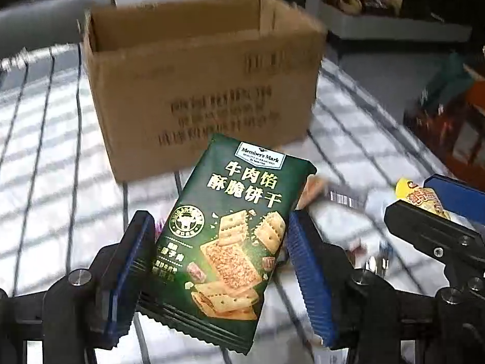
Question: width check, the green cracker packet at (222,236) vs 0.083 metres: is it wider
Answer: no

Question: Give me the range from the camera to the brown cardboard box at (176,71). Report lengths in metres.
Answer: I'd estimate 0.264 metres.

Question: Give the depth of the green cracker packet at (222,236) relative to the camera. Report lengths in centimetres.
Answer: I'd estimate 11.2 centimetres.

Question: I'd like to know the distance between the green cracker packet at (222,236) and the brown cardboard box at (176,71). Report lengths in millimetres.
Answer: 182 millimetres

